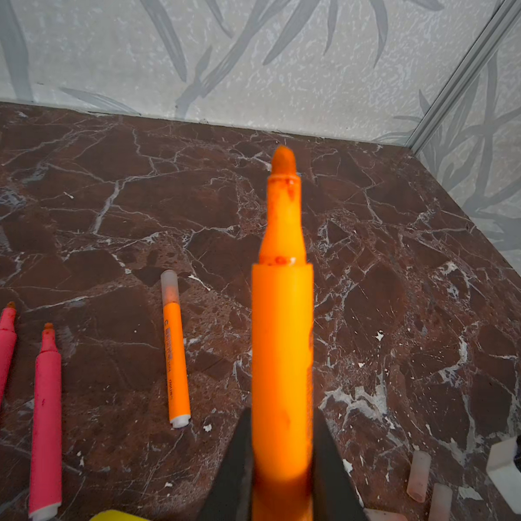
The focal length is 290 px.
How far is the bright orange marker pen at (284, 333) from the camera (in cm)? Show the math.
True size ≈ 1.4 cm
Edges: (252, 333), (311, 333)
Size in pixels = 311 - 252 = 59 px
Distance from the camera = focal length · true size / size in pixels = 290 · 1.4 / 59 = 6.9 cm
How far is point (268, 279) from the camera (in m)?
0.064
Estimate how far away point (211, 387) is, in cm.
25.7
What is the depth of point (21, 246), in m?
0.269
